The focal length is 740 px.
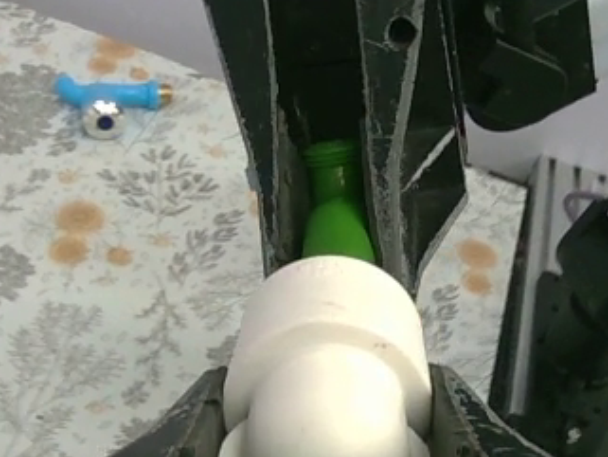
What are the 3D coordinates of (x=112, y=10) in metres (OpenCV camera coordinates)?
(-0.219, -0.249, 0.887)

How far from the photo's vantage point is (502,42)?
311mm

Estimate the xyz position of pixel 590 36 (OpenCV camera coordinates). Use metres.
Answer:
(0.128, -0.085, 0.331)

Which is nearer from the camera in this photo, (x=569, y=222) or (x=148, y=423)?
(x=148, y=423)

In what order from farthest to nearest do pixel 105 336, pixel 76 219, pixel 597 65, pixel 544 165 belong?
pixel 544 165 → pixel 76 219 → pixel 105 336 → pixel 597 65

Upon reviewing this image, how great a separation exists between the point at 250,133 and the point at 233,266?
16.35 inches

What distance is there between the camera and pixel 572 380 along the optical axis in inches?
22.50

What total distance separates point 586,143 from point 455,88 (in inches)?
25.75

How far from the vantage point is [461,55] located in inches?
12.44

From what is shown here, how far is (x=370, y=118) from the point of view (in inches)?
7.97

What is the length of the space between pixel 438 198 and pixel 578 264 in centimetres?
34.0

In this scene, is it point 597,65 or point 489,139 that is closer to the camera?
point 597,65

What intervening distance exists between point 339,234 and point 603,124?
704 millimetres

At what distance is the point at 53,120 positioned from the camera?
721mm

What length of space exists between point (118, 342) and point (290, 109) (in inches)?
14.16

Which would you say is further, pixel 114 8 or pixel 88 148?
pixel 114 8

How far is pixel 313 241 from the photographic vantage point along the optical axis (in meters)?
0.192

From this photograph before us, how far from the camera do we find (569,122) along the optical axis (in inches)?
32.22

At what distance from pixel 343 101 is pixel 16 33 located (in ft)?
2.236

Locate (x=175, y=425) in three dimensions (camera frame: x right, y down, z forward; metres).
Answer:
(-0.019, 0.030, 0.110)

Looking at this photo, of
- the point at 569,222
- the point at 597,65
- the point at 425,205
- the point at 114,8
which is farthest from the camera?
the point at 114,8

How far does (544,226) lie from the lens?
74.1 centimetres

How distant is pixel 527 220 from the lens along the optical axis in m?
0.761
